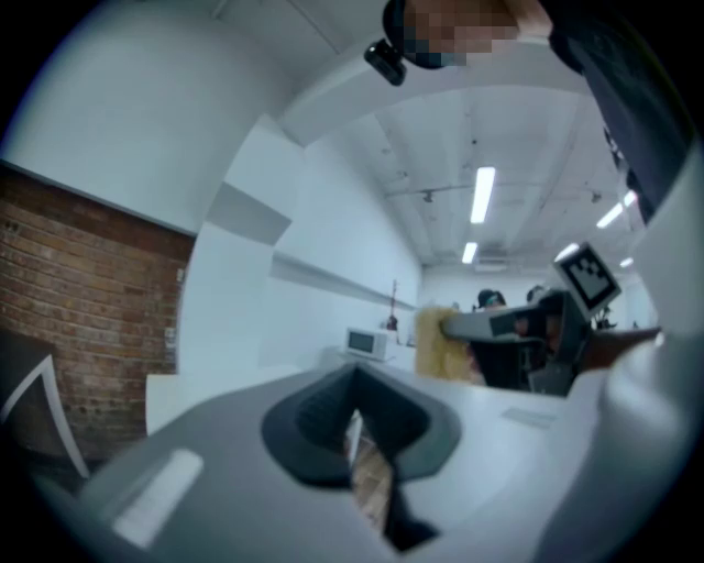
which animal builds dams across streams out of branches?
The beaver

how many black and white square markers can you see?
Just one

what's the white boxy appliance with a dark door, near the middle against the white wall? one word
Microwave

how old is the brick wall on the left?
Can't tell its age from a photo.

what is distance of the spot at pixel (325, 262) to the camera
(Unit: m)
Roughly 1.34 meters from the viewpoint.

